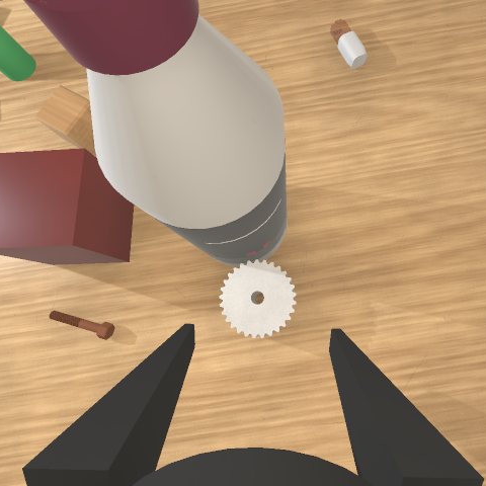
Q: What forward distance along the approach axis separates the fingertips from the block located at column 52, row 210 in cm?
A: ~3.5 cm
Q: What forward distance along the approach axis separates the fingertips from the block located at column 69, row 117 in cm?
A: ~9.8 cm
Q: What forward distance along the approach axis separates the fingertips from the surface at column 416, row 344 in cm?
A: ~3.6 cm
Q: What forward distance along the approach axis separates the fingertips from the bolt in cm?
A: ~4.7 cm
Q: What forward distance along the approach axis separates the fingertips from the plug in cm?
A: ~13.5 cm
Q: What forward distance along the approach axis separates the fingertips from the gear in cm?
A: ~3.3 cm
Q: Estimate the sideways and vertical offset of the block located at column 52, row 210 from the gripper's line of sight. Measure in cm.
A: 11.4 cm to the left, 5.6 cm up
